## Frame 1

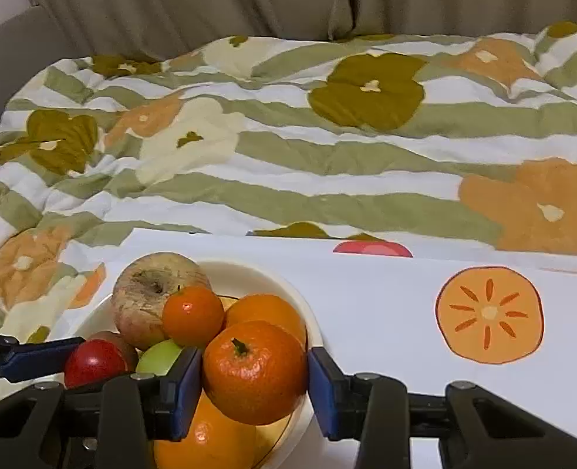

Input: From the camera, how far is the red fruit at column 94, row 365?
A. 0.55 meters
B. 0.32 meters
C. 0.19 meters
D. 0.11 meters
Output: C
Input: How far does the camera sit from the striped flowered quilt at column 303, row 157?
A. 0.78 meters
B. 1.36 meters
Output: A
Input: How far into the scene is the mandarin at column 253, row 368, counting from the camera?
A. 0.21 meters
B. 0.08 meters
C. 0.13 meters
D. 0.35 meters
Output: C
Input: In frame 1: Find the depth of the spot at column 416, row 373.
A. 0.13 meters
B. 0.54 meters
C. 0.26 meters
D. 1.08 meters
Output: C
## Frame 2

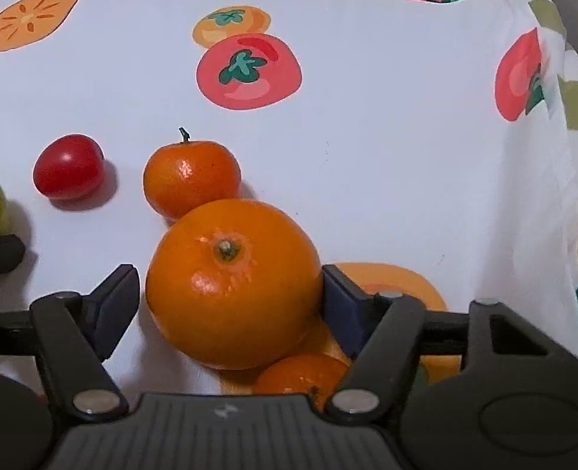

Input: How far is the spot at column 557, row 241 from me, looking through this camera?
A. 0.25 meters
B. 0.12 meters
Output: B
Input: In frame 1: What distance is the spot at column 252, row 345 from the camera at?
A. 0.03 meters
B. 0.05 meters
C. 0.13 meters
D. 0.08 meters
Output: C
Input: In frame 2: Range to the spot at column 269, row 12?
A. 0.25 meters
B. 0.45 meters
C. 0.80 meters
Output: A
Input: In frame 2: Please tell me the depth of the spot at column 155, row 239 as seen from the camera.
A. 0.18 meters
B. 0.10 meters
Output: A
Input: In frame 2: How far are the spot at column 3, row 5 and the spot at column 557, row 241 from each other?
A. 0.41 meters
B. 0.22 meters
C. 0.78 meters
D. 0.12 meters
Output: A
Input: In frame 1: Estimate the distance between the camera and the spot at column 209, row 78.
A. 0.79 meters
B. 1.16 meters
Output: B
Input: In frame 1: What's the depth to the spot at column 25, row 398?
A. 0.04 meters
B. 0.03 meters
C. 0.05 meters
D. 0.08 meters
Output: D
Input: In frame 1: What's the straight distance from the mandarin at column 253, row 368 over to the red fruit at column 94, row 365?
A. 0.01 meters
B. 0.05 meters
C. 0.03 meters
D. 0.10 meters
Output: D
